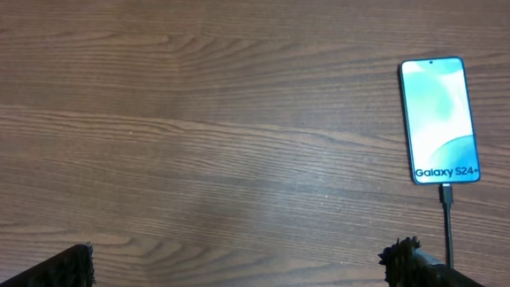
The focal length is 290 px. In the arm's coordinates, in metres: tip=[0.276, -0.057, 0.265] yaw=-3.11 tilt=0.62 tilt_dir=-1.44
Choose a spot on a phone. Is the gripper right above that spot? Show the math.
Phone: at (439, 127)
Where the gripper would land: (248, 221)
Error right in the image ~ 0.237 m
Error up in the image ~ 0.117 m
Image right, in the arm's axes = (cos(yaw), sin(yaw)) = (cos(-3.11), sin(-3.11)) = (-1.000, -0.032)
Image up, in the arm's axes = (-sin(yaw), cos(yaw)) = (0.032, -1.000)
Move = error right * image right + error up * image up = 0.237 * (-1.000, -0.032) + 0.117 * (0.032, -1.000) = (-0.233, -0.125) m
Target = tip + move = (0.276, -0.057) + (-0.233, -0.125) = (0.043, -0.182) m
Length of the move = sqrt((-0.233)**2 + (-0.125)**2) = 0.264 m
Lined up (within 0.02 m)? 0.264 >= 0.02, so no
